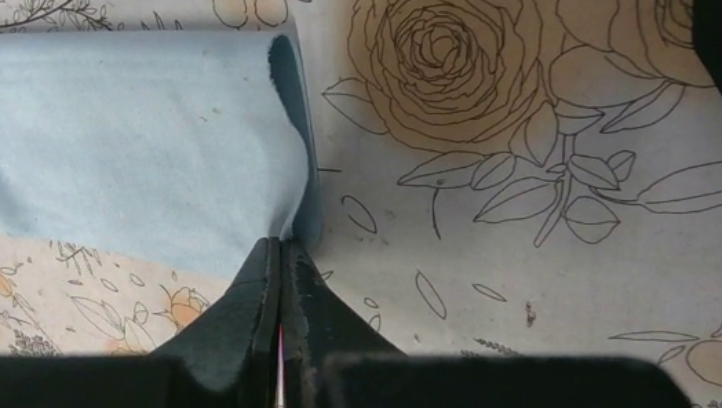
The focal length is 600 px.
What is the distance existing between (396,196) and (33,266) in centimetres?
15.5

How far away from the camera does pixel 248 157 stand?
0.140 meters

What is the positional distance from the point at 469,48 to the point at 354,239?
5.3 cm

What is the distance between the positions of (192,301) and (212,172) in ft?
0.169

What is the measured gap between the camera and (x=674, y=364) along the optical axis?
124 millimetres

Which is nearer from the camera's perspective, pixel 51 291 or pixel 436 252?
pixel 436 252

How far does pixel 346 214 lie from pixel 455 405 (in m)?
0.108

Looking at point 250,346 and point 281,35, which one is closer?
point 250,346

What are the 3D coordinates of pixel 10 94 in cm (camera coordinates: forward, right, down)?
(16.4, -10.4, -3.3)

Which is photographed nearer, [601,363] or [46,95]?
[601,363]

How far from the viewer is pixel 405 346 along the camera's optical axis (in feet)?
0.497

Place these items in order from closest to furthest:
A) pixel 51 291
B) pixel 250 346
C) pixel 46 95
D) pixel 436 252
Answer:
pixel 250 346 → pixel 436 252 → pixel 46 95 → pixel 51 291

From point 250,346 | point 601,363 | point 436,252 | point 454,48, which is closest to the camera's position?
point 601,363

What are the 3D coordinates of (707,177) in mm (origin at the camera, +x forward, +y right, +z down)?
(106, 57, -5)

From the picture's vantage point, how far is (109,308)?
0.201 meters

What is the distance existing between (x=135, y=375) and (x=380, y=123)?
0.098 metres

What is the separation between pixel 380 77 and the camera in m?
0.120

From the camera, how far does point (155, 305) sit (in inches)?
7.45

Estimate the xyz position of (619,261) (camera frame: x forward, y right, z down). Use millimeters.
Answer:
(119, 48, 11)

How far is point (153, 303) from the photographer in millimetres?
189

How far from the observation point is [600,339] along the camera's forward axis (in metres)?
0.129

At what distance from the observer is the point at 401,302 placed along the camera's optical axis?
0.477 feet

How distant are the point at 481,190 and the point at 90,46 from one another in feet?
0.332
